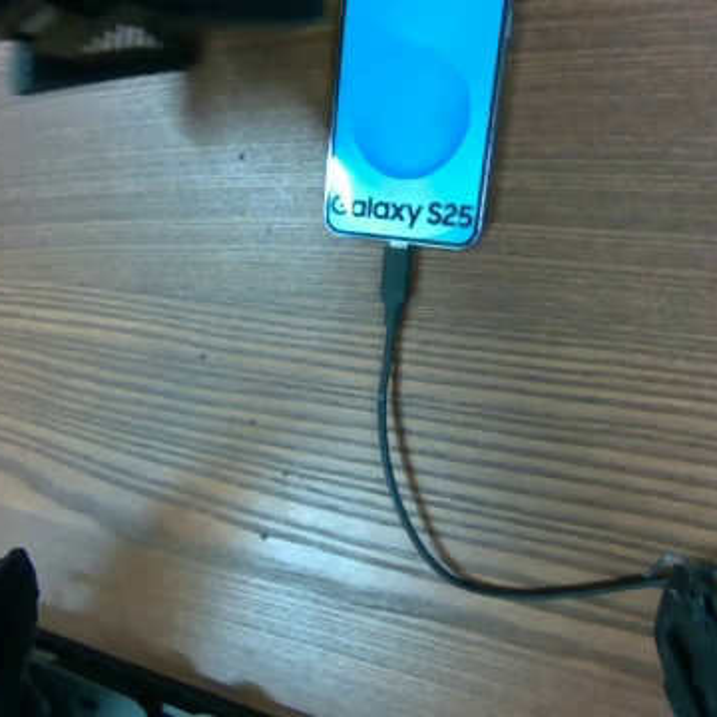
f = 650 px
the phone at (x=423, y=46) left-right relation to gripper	right
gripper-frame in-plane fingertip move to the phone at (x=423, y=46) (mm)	28 to the right / 77 up
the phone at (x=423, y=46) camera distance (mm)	253
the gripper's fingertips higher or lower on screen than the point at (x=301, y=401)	lower
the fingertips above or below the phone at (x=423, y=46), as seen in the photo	below
